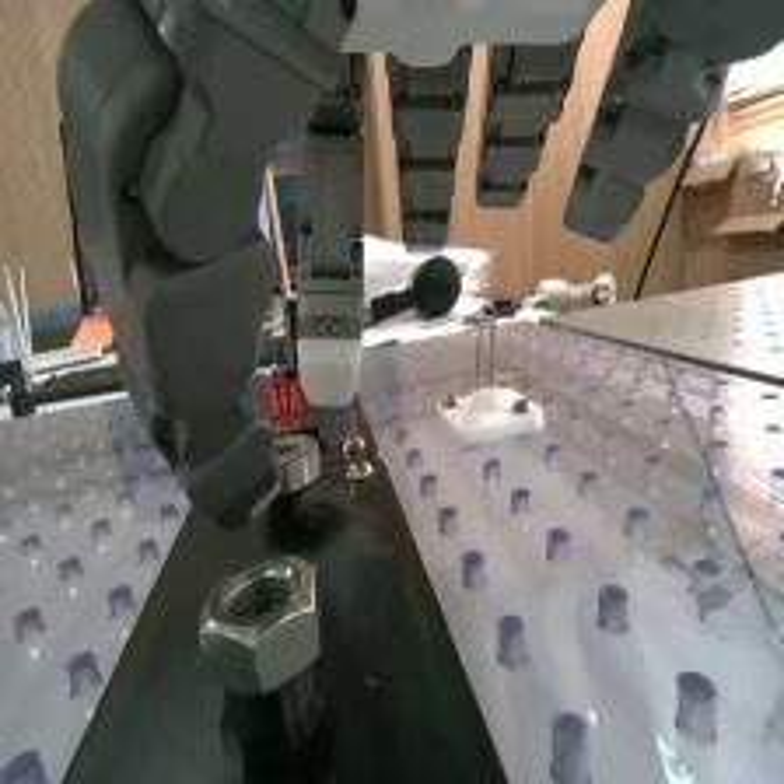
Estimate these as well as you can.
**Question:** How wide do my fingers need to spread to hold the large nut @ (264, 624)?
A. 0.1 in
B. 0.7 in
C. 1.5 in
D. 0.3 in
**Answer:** B

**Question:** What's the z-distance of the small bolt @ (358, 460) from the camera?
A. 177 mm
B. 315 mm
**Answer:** A

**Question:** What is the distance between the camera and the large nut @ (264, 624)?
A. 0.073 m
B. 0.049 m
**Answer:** A

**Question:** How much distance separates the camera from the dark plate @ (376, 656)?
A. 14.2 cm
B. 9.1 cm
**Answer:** B

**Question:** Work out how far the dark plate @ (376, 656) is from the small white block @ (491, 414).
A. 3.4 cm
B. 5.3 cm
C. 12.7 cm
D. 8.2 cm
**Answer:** C

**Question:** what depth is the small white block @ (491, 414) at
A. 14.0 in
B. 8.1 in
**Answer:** B

